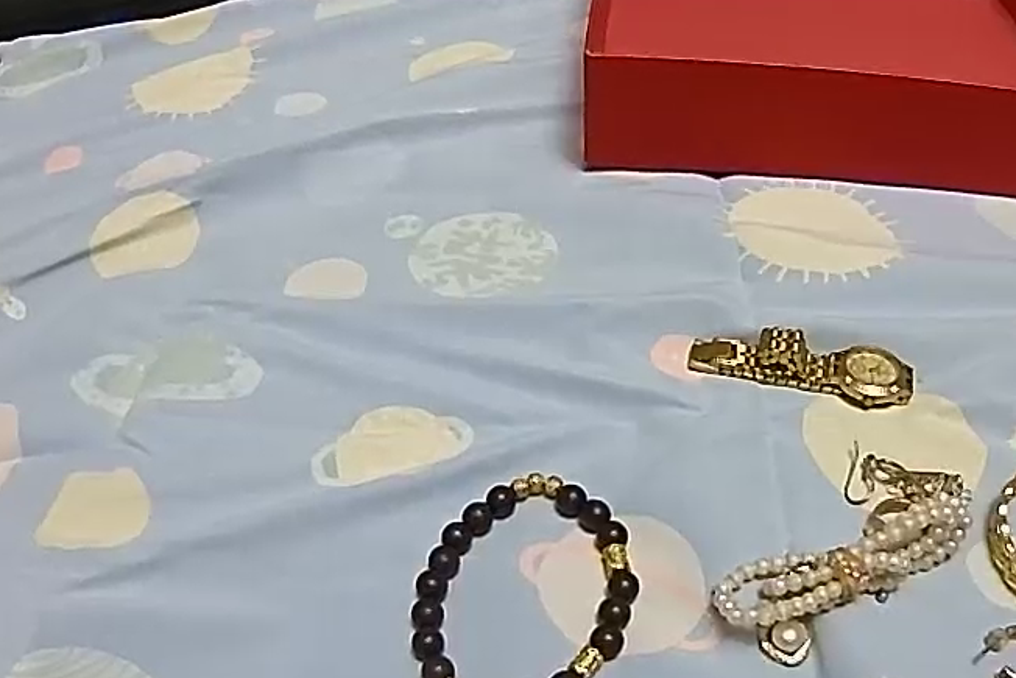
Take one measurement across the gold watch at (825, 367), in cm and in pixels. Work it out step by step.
Physical span: about 6.8 cm
Edge pixels: (696, 340), (914, 386)
Span in pixels = sqrt((914 - 696)^2 + (386 - 340)^2) = 223 px
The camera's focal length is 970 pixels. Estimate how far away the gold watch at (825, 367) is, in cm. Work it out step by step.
Depth = focal length * physical span / span in pixels = 970 * 6.8 / 223 = 29.6 cm
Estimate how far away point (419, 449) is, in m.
0.266
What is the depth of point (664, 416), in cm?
27.8
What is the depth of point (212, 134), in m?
0.384
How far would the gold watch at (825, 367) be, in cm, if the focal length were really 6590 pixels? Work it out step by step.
Depth = focal length * physical span / span in pixels = 6590 * 6.8 / 223 = 201.0 cm
